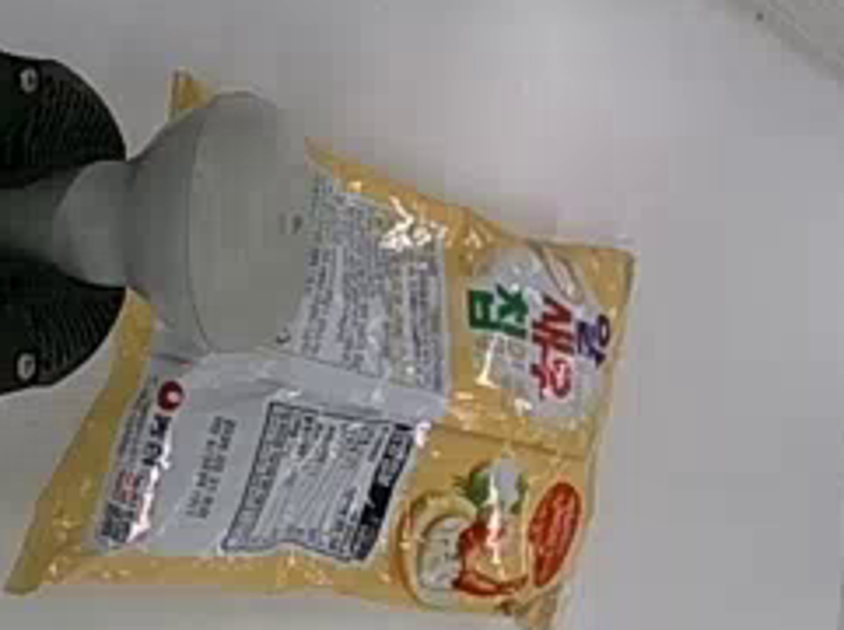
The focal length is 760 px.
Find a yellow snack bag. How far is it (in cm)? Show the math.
Location: (355, 460)
Endpoints: (292, 589), (367, 169)
Size in the image = sqrt((367 - 292)**2 + (589 - 169)**2) = 427 px
Actual size ~ 17.0 cm
Depth = focal length * actual size / size in the image = 760 * 17.0 / 427 = 30.3 cm
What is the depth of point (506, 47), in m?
0.409
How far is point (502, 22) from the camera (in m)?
0.410
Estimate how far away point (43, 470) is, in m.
0.288
